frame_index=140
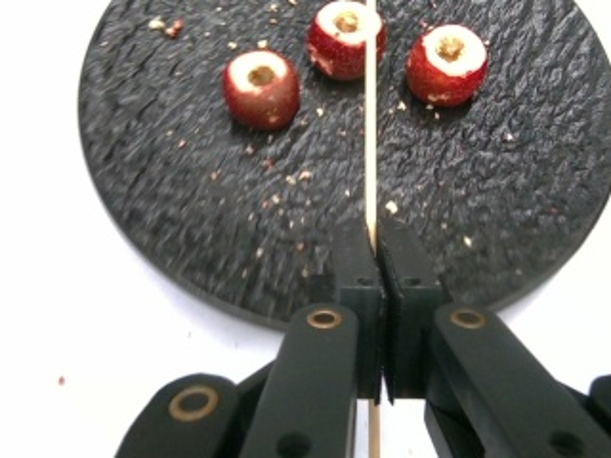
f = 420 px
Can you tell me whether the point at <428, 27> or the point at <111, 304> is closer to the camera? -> point at <111, 304>
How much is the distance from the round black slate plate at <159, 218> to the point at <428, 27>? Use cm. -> 14.4
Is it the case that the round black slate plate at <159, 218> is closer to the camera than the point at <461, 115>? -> yep
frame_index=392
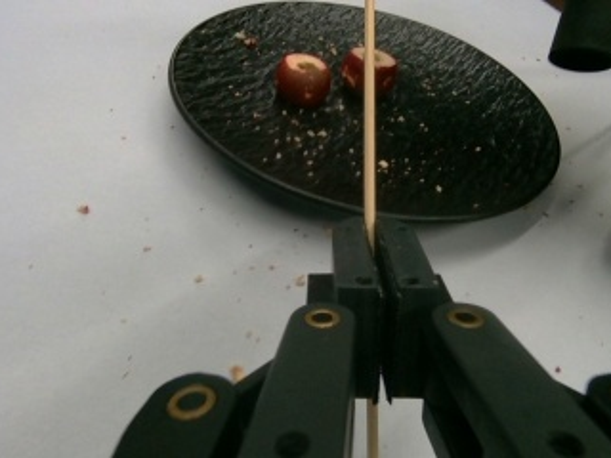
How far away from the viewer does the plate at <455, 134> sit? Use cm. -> 22.5
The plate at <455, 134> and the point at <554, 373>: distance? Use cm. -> 13.2
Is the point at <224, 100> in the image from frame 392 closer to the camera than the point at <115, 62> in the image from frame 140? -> nope
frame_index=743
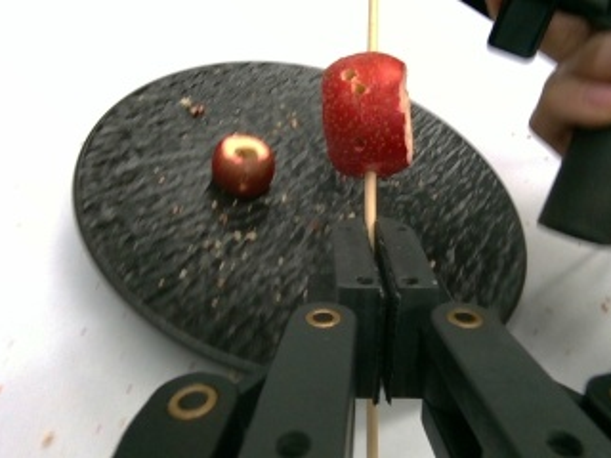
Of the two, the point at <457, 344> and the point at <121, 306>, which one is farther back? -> point at <121, 306>
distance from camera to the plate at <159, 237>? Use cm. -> 16.5
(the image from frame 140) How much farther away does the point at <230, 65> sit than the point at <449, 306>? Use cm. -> 8.3
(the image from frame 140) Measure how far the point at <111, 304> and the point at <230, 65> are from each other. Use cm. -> 9.7
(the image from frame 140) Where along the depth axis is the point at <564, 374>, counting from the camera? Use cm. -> 14.0
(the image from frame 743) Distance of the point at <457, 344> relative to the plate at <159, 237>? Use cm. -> 13.1
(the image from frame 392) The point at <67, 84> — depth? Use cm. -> 22.1
